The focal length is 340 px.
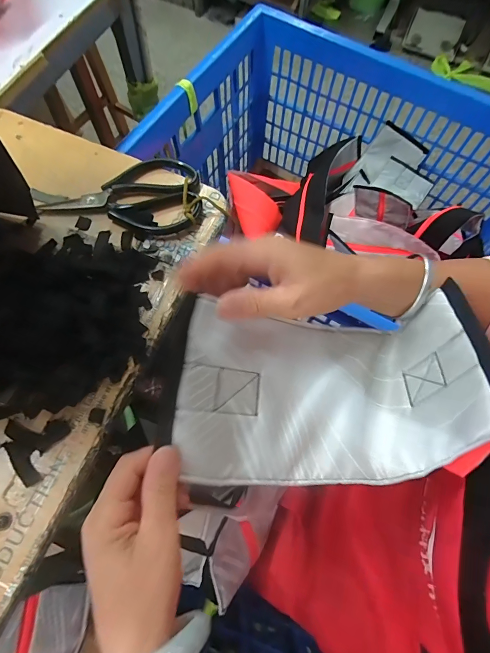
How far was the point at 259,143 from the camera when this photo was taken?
106.7 centimetres

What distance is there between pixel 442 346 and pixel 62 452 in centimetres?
32.9

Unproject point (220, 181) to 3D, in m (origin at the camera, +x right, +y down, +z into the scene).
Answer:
(-0.068, -0.424, 0.977)

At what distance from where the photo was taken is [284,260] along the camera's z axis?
0.245 meters

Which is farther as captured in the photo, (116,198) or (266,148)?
(266,148)

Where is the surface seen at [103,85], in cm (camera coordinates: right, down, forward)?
(-48.0, -82.1, 115.2)

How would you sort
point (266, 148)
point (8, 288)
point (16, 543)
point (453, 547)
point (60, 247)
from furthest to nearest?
1. point (266, 148)
2. point (60, 247)
3. point (8, 288)
4. point (16, 543)
5. point (453, 547)

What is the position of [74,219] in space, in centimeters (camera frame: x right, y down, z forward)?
(-18.7, -11.7, 37.5)

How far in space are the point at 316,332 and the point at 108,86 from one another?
1294 millimetres

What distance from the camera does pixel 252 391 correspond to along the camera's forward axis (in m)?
0.267

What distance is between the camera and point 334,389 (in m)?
0.284

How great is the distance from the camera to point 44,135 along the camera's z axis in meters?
0.417

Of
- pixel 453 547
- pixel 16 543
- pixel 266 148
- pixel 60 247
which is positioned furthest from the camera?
pixel 266 148

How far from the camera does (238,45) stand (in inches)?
29.67

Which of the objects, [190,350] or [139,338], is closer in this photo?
[190,350]

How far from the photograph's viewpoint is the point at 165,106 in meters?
0.670

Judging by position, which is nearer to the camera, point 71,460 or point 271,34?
point 71,460

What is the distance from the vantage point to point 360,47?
72.4cm

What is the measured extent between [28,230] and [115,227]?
9.2 centimetres

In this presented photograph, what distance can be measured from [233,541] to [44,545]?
0.729ft

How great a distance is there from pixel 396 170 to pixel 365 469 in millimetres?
851

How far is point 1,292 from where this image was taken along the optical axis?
1.065 feet

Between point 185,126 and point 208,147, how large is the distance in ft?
0.371
